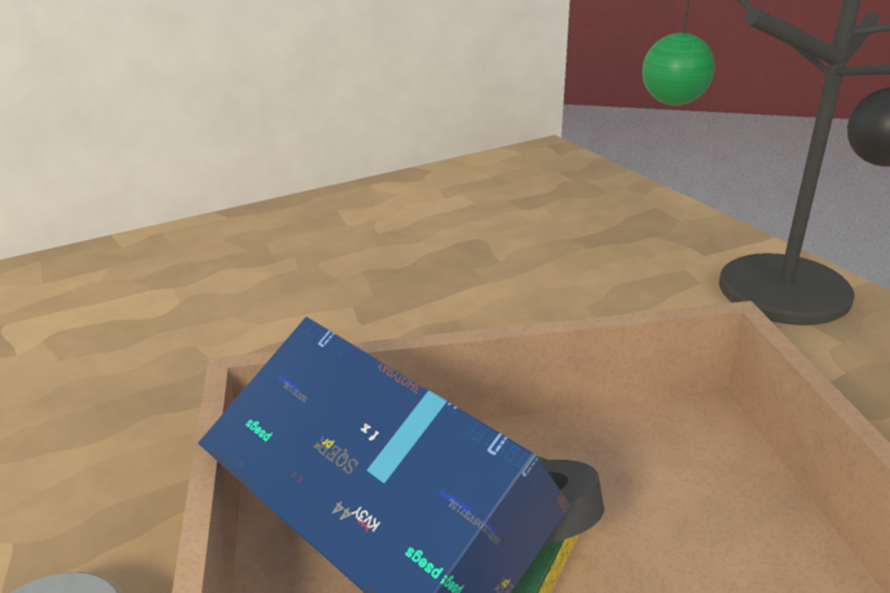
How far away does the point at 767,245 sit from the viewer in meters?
0.841

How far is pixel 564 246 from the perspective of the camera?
845mm

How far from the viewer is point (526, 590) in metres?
0.424

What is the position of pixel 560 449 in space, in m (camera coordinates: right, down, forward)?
(0.082, 0.110, 0.566)

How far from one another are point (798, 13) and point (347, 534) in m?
3.316

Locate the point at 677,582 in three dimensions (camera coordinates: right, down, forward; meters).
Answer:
(0.137, 0.168, 0.466)

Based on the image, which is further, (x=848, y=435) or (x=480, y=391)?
(x=480, y=391)

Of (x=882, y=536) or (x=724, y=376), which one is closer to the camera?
(x=882, y=536)

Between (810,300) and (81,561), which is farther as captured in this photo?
(810,300)

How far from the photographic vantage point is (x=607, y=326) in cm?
57.2

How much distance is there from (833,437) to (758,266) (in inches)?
12.28

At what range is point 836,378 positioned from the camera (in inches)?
25.11

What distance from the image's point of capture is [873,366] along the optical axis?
2.136 ft

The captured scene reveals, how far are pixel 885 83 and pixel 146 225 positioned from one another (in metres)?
3.176

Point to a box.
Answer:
(385, 472)

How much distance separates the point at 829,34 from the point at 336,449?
3323 millimetres

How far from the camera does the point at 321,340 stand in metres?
0.455

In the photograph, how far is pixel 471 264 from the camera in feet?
2.670
